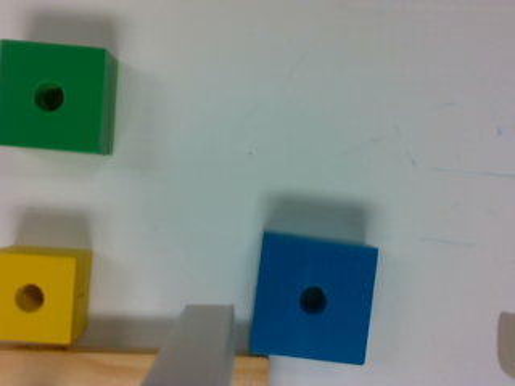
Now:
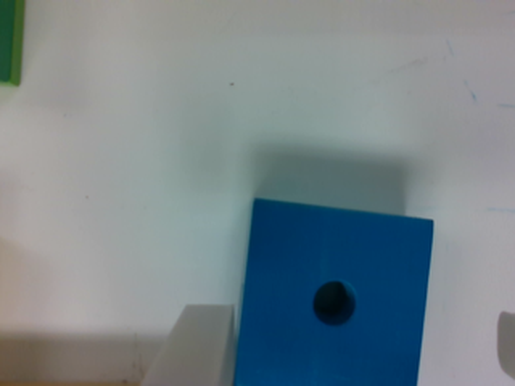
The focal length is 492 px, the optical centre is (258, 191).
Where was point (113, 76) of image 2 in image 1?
[173, 148]
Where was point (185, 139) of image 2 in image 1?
[219, 189]
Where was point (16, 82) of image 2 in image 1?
[110, 153]
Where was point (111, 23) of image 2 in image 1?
[172, 113]
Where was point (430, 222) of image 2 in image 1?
[376, 250]
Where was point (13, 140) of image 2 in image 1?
[108, 190]
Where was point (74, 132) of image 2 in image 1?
[147, 185]
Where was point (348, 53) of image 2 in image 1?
[328, 133]
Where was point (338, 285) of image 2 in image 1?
[317, 288]
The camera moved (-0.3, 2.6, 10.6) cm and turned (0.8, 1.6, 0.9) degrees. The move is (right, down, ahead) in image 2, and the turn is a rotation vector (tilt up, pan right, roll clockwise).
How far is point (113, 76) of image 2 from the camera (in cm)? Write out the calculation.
Match in image 1: (173, 148)
Lens distortion: small
Corrected for the turn = (173, 148) rotated by (-0.8, -1.6, -0.9) degrees = (158, 156)
Disparity in y = 156 - 76 = 80 px
Pixels from centre = 156 - 191 = -35 px
Depth = (focal length * move down - pixels from centre * move ahead) / disparity = (492 * 2.6 - (-35) * 10.6) / 80 = (1279.2 - (-371)) / 80 = 1650.2 / 80 = 20.6 cm
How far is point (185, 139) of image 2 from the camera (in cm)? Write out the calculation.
Match in image 1: (219, 189)
Lens distortion: small
Corrected for the turn = (219, 189) rotated by (-0.8, -1.6, -0.9) degrees = (205, 197)
Disparity in y = 197 - 139 = 58 px
Pixels from centre = 197 - 191 = 6 px
Depth = (focal length * move down - pixels from centre * move ahead) / disparity = (492 * 2.6 - 6 * 10.6) / 58 = (1279.2 - 63.6) / 58 = 1215.6 / 58 = 21.0 cm
